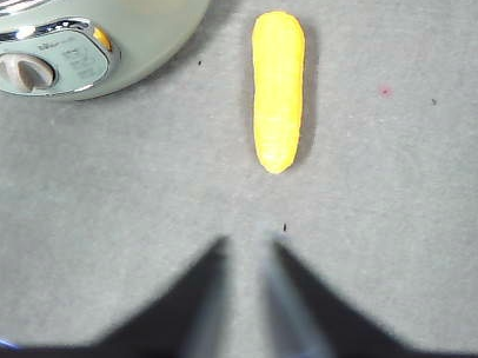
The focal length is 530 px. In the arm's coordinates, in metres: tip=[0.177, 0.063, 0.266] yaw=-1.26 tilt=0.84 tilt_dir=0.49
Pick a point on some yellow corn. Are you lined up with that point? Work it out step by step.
Yellow corn: at (279, 40)
Going straight down, the gripper lands at: (322, 357)
Error right in the picture ≈ -0.020 m
Error up in the picture ≈ 0.223 m
Picture right, in the arm's axes = (cos(yaw), sin(yaw)) = (cos(-1.26), sin(-1.26)) = (0.306, -0.952)
Picture up, in the arm's axes = (-sin(yaw), cos(yaw)) = (0.952, 0.306)
Move = error right × picture right + error up × picture up = -0.020 × (0.306, -0.952) + 0.223 × (0.952, 0.306) = (0.206, 0.087) m
New position = tip + move = (0.177, 0.063) + (0.206, 0.087) = (0.383, 0.150) m
Length of the move = √(0.206² + 0.087²) = 0.224 m
Lined up (within 0.02 m)? 0.224 ≥ 0.02, so no
